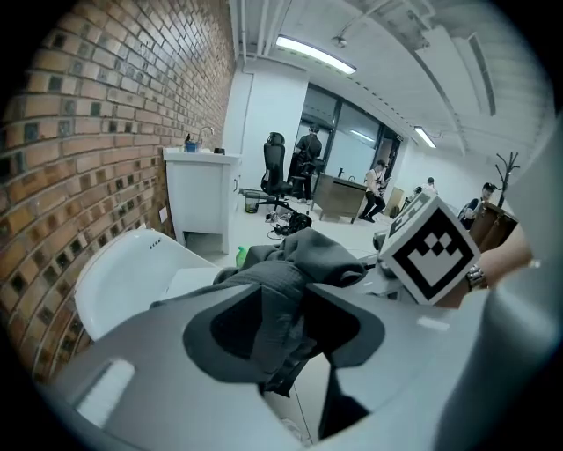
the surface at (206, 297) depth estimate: 74 mm
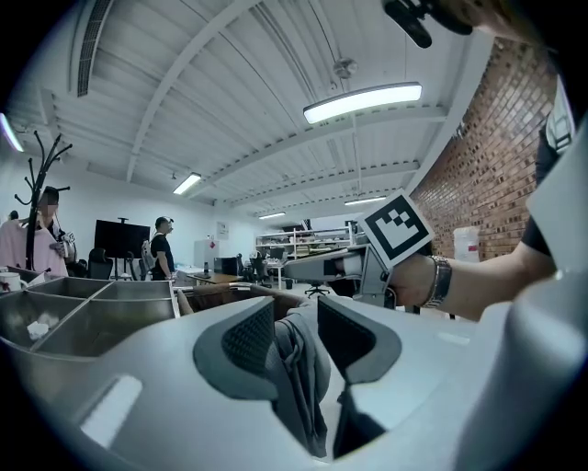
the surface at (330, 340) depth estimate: 79 mm
